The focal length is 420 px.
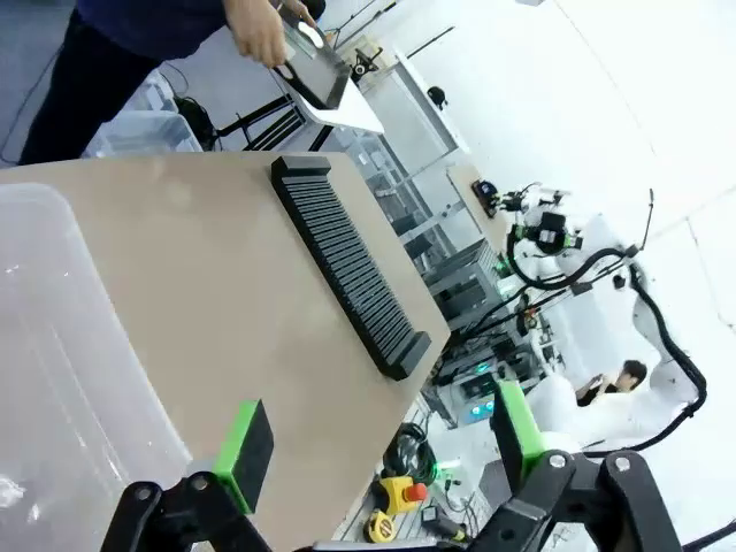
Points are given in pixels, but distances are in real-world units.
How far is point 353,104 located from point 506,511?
154.4cm

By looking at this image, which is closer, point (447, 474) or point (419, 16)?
point (447, 474)

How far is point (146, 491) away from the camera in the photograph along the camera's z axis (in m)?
0.090

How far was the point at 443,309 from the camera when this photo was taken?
9.270 ft

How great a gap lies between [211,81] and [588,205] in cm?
349.2

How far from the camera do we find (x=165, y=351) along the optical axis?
43.4cm

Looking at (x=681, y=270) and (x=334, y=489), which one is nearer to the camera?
(x=334, y=489)

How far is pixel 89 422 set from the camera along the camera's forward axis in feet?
1.048

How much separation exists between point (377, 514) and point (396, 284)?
20.69 inches

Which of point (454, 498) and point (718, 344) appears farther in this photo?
point (718, 344)

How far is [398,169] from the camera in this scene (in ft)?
13.088

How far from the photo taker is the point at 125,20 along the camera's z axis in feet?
1.887

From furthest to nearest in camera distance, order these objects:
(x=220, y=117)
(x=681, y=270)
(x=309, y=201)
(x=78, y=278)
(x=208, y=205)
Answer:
(x=681, y=270) → (x=220, y=117) → (x=309, y=201) → (x=208, y=205) → (x=78, y=278)

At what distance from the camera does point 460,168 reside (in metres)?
2.676

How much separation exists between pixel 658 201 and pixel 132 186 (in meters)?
4.323

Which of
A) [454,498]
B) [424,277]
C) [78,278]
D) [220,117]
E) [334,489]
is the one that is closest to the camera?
[78,278]

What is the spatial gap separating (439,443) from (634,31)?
4151mm

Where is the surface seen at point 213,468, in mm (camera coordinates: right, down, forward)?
(-43, 52, 104)

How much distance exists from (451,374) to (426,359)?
2024 millimetres

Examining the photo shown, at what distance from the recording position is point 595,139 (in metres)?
3.448

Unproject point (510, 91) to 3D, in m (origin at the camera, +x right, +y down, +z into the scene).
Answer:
(1.383, -1.861, 3.624)

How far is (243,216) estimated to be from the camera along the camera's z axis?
65.6 centimetres

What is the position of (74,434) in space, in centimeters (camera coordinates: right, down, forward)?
(-27.2, 14.1, 30.0)
